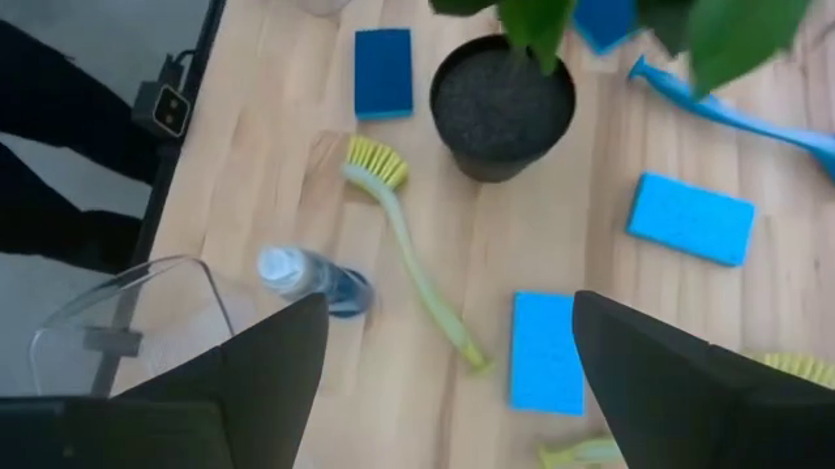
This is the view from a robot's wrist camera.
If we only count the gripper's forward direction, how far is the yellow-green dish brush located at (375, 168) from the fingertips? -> 12.6 in or so.
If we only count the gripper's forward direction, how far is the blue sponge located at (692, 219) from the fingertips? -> 11.1 in or so.
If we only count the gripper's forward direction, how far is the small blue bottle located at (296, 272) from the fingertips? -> 5.7 in or so.
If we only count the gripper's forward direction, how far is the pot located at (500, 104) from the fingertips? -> 11.3 in or so.
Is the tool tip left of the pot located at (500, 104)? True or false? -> True
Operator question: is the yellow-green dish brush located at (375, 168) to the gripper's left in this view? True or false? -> True
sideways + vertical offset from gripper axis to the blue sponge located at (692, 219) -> To center the blue sponge located at (692, 219) on the tool axis, the gripper moves 9.9 in to the right and 2.7 in down.
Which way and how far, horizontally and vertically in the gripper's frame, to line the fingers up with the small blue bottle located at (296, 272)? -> The sideways and vertical offset from the gripper's axis to the small blue bottle located at (296, 272) is 3.3 in to the left and 2.3 in down.
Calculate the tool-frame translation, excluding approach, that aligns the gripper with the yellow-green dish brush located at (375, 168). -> Go 2.0 in to the left and 1.1 in down.
